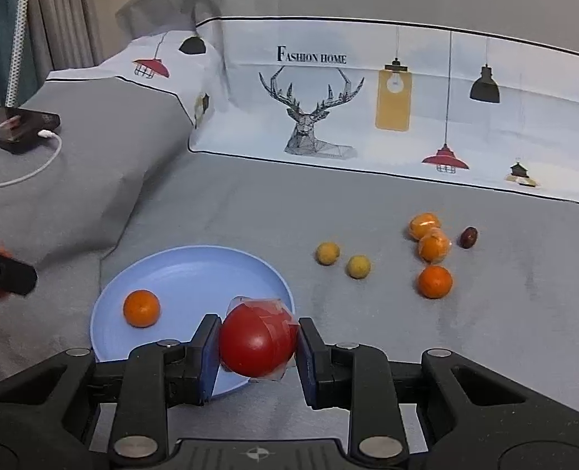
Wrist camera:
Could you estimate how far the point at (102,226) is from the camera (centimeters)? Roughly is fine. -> Maybe 45 centimeters.
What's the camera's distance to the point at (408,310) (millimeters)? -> It's 413 millimeters away.
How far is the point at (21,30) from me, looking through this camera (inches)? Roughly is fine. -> I'd estimate 26 inches.
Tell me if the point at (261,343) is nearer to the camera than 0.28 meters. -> Yes.
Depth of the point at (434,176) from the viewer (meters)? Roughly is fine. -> Its depth is about 0.63 meters.
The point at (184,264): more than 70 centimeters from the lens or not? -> No.
